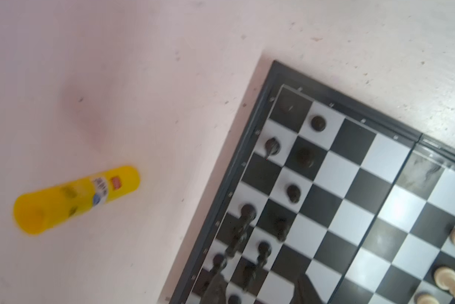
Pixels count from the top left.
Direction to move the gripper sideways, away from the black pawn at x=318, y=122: left.
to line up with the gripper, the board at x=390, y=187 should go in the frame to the left.
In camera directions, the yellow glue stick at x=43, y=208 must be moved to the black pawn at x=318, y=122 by 18.2 centimetres right, 5.4 centimetres up and 4.1 centimetres forward.
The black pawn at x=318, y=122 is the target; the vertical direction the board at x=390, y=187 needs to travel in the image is up.
